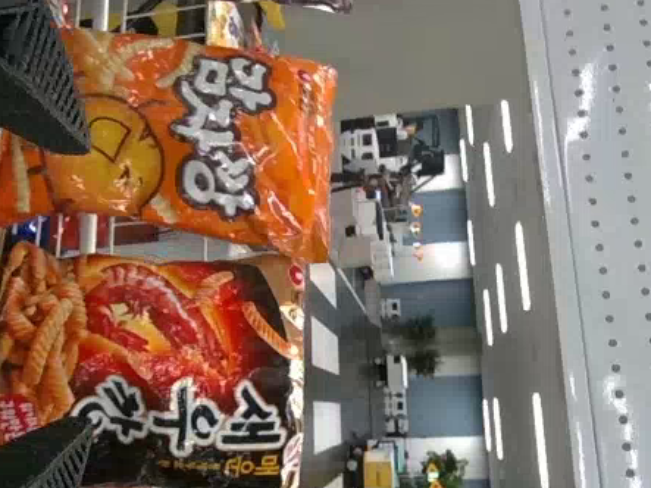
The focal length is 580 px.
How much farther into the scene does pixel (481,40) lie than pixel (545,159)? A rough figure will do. 164 cm.
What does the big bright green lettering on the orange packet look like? It's white with a dark outline, not green.
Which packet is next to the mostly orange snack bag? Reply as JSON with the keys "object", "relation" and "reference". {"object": "black and red snack bag", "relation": "next to", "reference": "orange snack bag"}
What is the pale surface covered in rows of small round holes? a perforated panel, like pegboard
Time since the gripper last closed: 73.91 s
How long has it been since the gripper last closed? 73.91 s
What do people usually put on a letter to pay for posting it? a postage stamp
